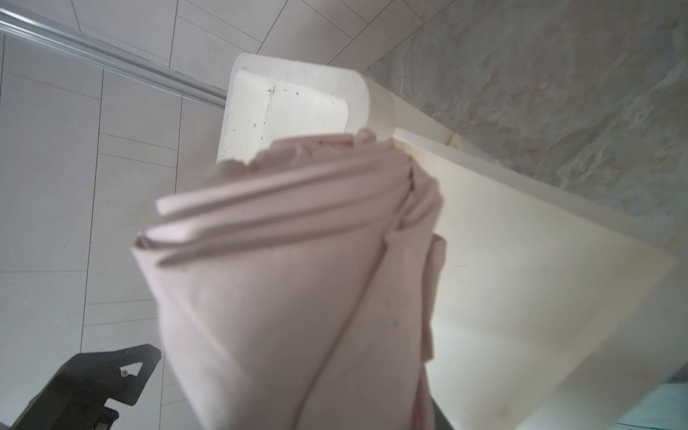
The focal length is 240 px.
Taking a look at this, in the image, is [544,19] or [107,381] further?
[544,19]

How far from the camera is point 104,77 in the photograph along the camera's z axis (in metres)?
0.467

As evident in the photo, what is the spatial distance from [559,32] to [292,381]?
39.5 centimetres

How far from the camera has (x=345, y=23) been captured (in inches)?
15.02

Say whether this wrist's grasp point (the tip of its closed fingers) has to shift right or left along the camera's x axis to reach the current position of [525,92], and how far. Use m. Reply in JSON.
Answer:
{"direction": "right", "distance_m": 0.223}

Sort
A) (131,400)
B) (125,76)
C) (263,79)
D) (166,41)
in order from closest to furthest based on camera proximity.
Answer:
1. (263,79)
2. (131,400)
3. (166,41)
4. (125,76)

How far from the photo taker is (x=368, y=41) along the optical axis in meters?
0.419

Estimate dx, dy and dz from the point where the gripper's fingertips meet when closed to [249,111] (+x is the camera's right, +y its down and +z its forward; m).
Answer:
(-0.091, -0.166, 0.163)

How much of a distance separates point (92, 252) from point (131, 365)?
0.349 meters

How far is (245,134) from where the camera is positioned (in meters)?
0.266

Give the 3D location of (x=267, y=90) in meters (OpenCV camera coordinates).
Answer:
(-0.069, -0.133, 0.251)

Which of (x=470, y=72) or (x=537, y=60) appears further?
(x=470, y=72)

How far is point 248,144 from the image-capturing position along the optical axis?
0.890 feet

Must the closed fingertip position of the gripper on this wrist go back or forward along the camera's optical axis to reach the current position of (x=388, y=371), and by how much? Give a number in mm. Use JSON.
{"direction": "back", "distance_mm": 35}

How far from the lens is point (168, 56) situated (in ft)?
1.534

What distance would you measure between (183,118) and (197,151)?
0.070 metres

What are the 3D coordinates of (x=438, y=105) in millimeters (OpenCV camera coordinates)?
(160, -174, 367)

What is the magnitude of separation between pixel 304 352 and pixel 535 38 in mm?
394

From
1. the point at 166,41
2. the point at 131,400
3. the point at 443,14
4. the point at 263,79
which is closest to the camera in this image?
the point at 263,79

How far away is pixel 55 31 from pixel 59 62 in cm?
4.4

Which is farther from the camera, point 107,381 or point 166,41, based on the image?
point 166,41

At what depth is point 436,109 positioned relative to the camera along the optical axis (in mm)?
369

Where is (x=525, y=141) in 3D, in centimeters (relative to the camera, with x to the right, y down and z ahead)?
(22.2, -9.2, 27.8)

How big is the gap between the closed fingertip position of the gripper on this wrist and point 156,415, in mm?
649

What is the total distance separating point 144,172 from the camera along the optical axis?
50.5cm

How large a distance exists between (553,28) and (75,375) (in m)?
0.578

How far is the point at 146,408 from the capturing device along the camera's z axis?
0.502m
